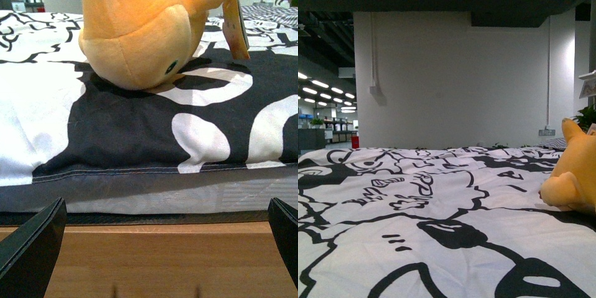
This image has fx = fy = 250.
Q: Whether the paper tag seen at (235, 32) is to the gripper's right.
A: Yep
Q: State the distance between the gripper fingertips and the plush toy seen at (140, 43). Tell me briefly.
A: Around 0.133 metres to the plush toy seen at (140, 43).
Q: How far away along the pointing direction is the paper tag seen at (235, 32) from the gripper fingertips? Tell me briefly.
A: About 0.239 metres.
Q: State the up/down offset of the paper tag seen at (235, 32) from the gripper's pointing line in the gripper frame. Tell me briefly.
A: You need 0.048 metres up.
